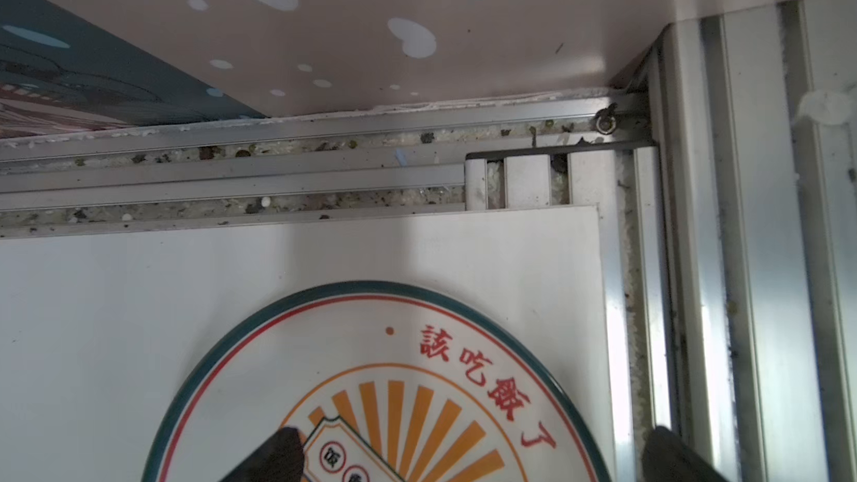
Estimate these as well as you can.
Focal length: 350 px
<question>How far would my fingertips travel in a straight line to get to the plate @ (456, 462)?
Options: 3 cm | 5 cm | 13 cm | 8 cm</question>
<answer>5 cm</answer>
